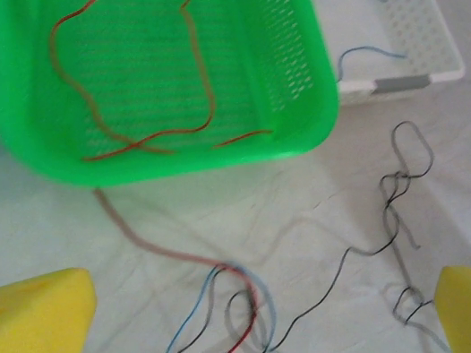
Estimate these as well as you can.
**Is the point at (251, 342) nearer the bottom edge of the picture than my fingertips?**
Yes.

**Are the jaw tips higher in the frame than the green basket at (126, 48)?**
No.

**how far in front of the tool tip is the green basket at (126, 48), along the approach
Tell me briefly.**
Something like 30.5 cm.

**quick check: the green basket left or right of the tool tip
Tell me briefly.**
From what I can see, left.

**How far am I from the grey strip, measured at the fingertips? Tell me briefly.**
35.0 cm away.

